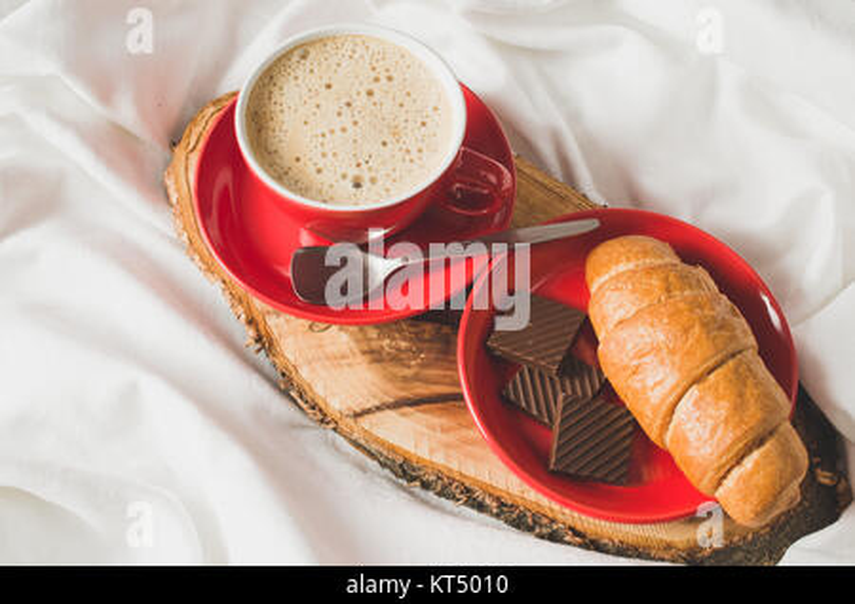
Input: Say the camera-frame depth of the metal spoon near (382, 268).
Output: around 54.1 centimetres
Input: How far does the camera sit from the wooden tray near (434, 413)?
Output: around 55.8 centimetres
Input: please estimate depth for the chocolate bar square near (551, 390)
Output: around 54.8 centimetres
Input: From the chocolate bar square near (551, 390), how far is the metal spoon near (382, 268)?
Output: around 9.6 centimetres
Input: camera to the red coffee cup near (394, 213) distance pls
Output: around 51.5 centimetres
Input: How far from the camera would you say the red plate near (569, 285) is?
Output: around 58.4 centimetres
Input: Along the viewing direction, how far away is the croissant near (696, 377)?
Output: around 51.6 centimetres
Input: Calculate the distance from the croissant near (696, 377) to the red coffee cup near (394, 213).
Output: around 14.8 centimetres
